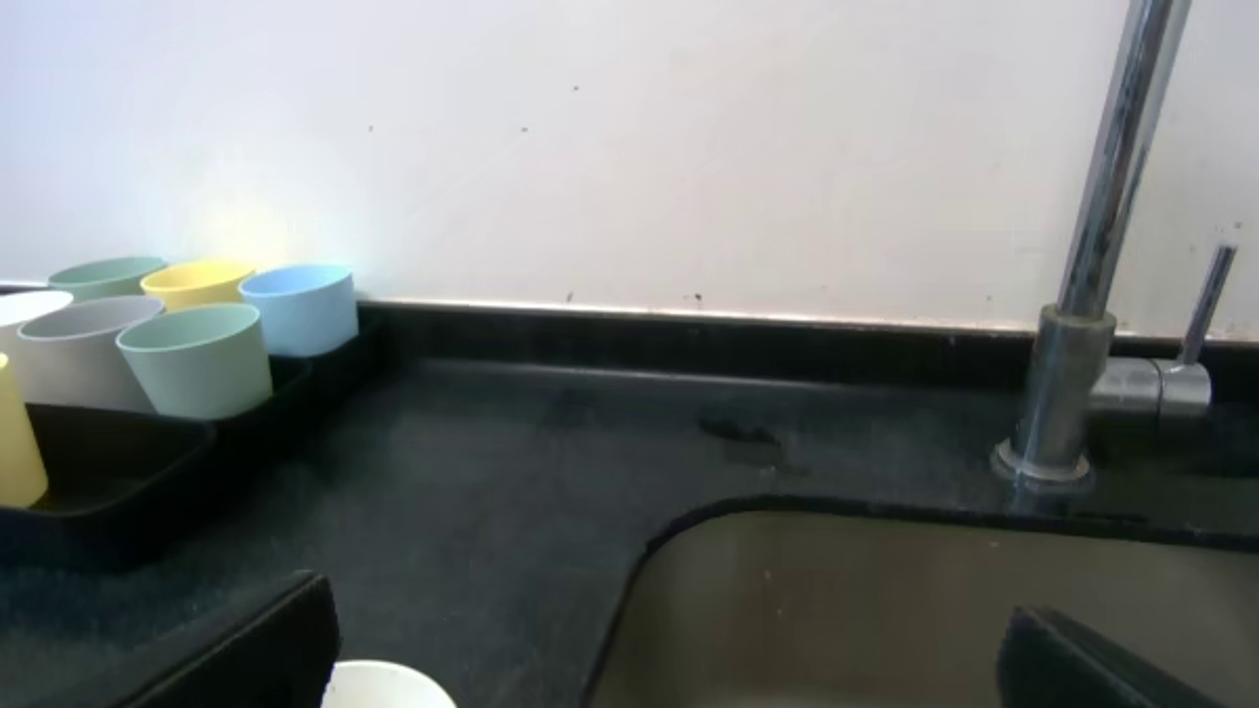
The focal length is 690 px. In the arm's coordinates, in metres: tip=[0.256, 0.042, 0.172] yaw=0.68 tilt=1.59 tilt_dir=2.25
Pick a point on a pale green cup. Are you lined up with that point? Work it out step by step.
Pale green cup: at (193, 352)
Spot straight below the gripper: below the picture
Gap right in the picture ≈ -0.286 m
Gap up in the picture ≈ 0.286 m
Picture right, in the arm's axes = (cos(yaw), sin(yaw)) = (cos(0.68), sin(0.68)) = (0.778, 0.629)
Picture up, in the arm's axes = (-sin(yaw), cos(yaw)) = (-0.629, 0.778)
Move = gap right × picture right + gap up × picture up = -0.286 × (0.778, 0.629) + 0.286 × (-0.629, 0.778) = (-0.402, 0.043) m
Goal = tip + move = (0.256, 0.042) + (-0.402, 0.043) = (-0.146, 0.085) m
Distance to move = √((-0.402)² + 0.043²) = 0.404 m
Lined up (within 0.02 m)? 0.404 ≥ 0.02, so no
